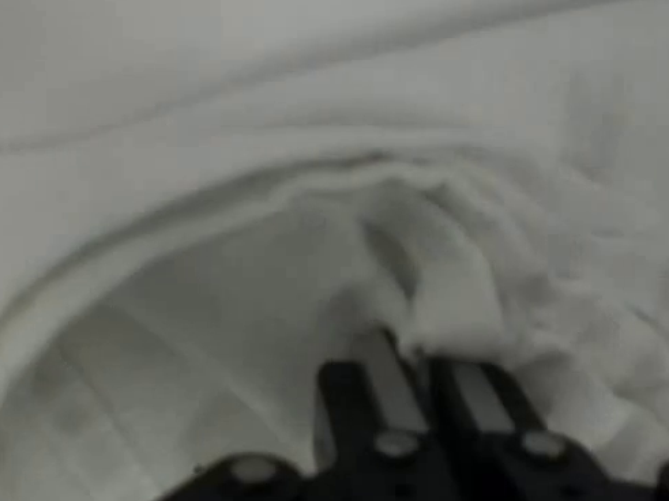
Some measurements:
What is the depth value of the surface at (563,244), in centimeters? approx. 18.5 cm
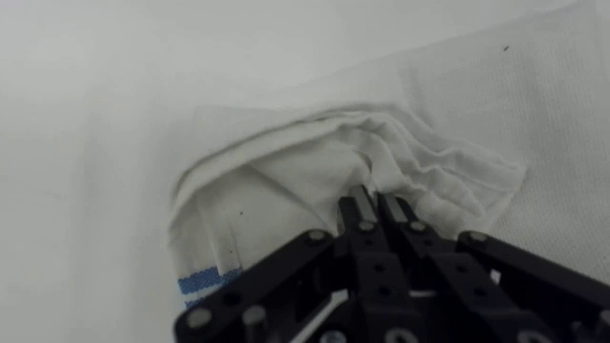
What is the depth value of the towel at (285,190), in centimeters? approx. 19.2 cm
